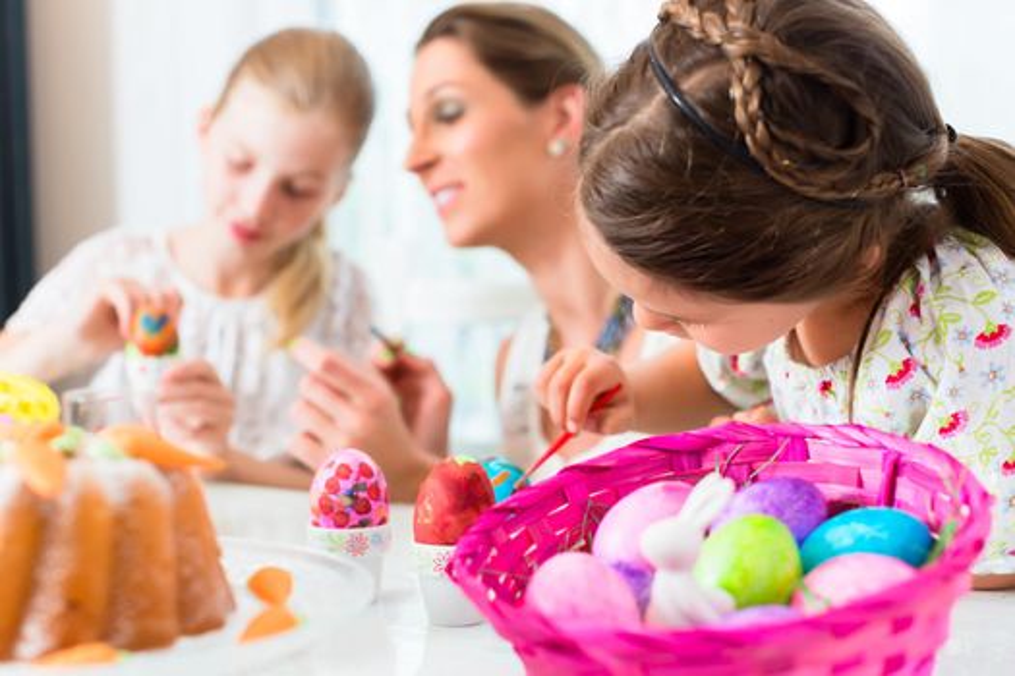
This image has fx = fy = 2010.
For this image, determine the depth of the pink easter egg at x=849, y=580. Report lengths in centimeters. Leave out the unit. 86.8
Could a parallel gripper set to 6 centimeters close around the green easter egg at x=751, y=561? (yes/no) Yes.
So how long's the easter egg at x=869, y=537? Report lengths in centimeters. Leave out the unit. 5.6
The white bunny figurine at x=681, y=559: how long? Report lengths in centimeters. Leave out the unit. 6.4
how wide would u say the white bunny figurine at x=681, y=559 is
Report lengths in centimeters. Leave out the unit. 4.2
